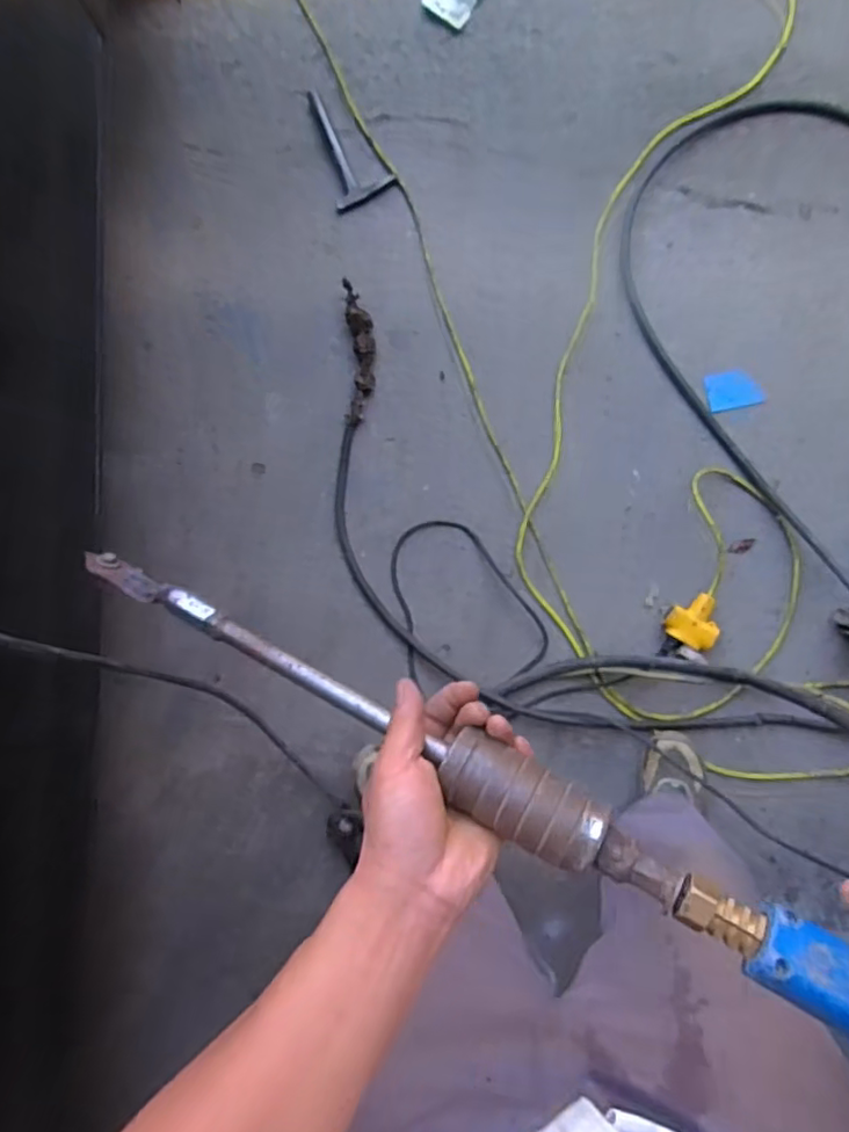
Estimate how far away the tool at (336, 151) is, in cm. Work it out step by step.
Opposite edges: (312, 90), (344, 214)
Actual size parallel to the image plane ≈ 24.5 cm
Size in the image = √((344 − 312)² + (214 − 90)²) = 128 px
Focal length ≈ 690 px
Depth = focal length × actual size ÷ size in the image = 690 × 24.5 ÷ 128 = 132.1 cm
